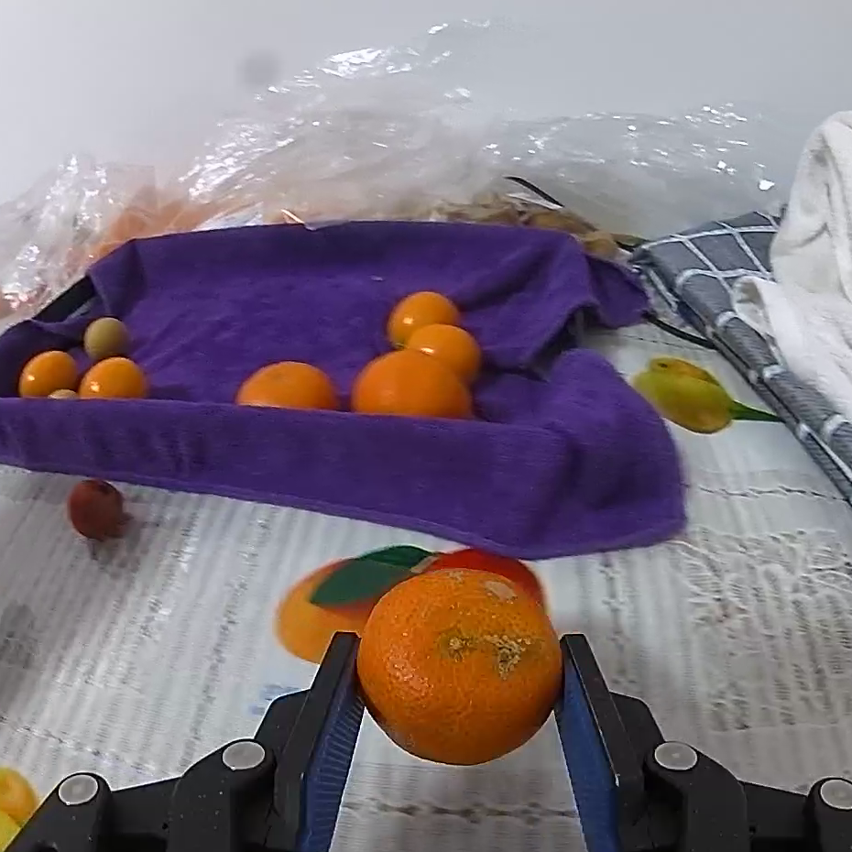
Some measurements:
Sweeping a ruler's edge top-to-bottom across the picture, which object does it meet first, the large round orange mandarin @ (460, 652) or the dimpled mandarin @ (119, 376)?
the dimpled mandarin
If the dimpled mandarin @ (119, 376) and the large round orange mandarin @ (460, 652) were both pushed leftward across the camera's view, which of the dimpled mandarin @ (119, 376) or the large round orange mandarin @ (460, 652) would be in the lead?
the dimpled mandarin
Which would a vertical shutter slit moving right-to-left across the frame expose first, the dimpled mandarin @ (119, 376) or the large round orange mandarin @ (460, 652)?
the large round orange mandarin
